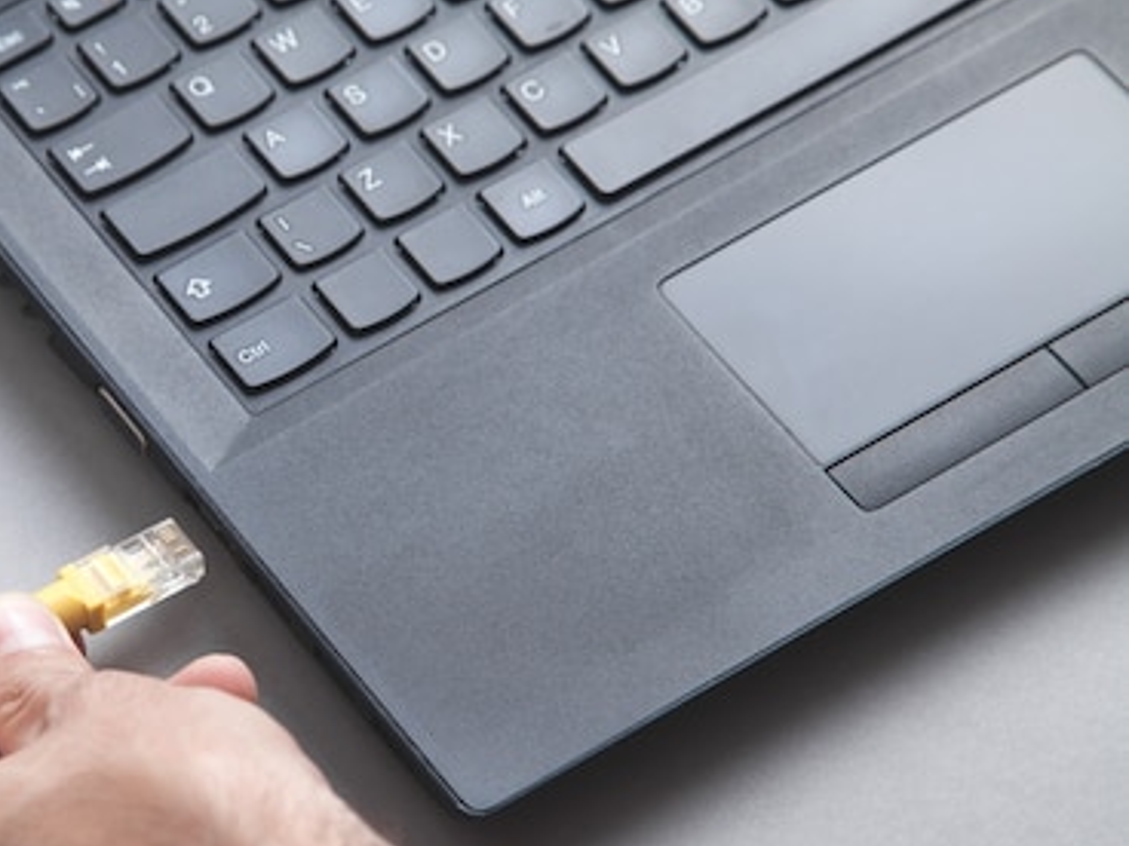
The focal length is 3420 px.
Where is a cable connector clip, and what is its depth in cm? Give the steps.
Position in the image: (124, 577)
Edges: (50, 608), (194, 547)
Apparent span = sqrt((194 - 50)**2 + (608 - 547)**2) = 156 px
True span ~ 2.8 cm
Depth = focal length * true span / apparent span = 3420 * 2.8 / 156 = 61.4 cm
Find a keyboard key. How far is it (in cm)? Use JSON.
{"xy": [777, 65], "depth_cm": 63.8}
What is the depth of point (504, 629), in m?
0.590
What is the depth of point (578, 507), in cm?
59.9
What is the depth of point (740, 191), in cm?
62.8
